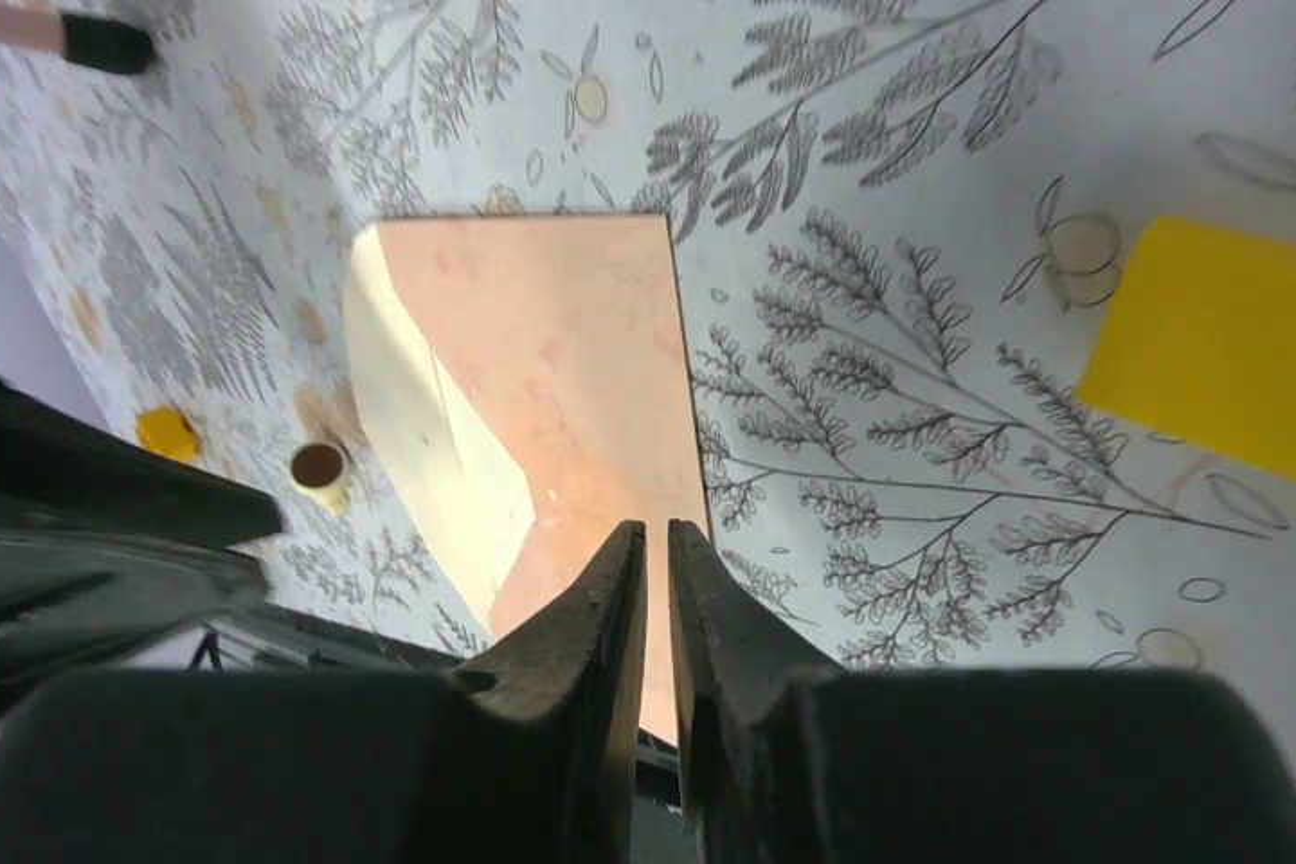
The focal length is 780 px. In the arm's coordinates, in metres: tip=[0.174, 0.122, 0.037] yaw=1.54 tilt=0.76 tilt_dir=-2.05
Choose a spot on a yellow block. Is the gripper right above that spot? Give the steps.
Yellow block: at (1255, 351)
Spot straight below the gripper: (761, 458)
Error right in the picture ≈ 0.076 m
Error up in the picture ≈ 0.054 m
Picture right, in the arm's axes = (cos(yaw), sin(yaw)) = (cos(1.54), sin(1.54)) = (0.031, 1.000)
Picture up, in the arm's axes = (-sin(yaw), cos(yaw)) = (-1.000, 0.031)
Move = error right * picture right + error up * picture up = 0.076 * (0.031, 1.000) + 0.054 * (-1.000, 0.031) = (-0.052, 0.078) m
Goal = tip + move = (0.174, 0.122) + (-0.052, 0.078) = (0.122, 0.200) m
Distance to move = sqrt((-0.052)^2 + 0.078^2) = 0.094 m
Lined up (within 0.02 m)? 0.094 >= 0.02, so no
